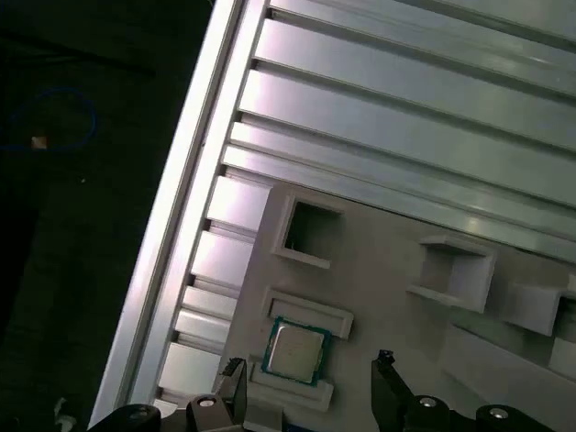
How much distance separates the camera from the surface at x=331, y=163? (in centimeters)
23.9 centimeters

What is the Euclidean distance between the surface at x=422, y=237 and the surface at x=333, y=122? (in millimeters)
94 millimeters

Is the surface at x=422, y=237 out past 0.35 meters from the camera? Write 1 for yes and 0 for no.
0

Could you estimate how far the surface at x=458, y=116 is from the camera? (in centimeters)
24.1 centimeters

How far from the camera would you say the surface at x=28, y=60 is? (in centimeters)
101.2 centimeters

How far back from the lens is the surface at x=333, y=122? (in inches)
9.5 inches

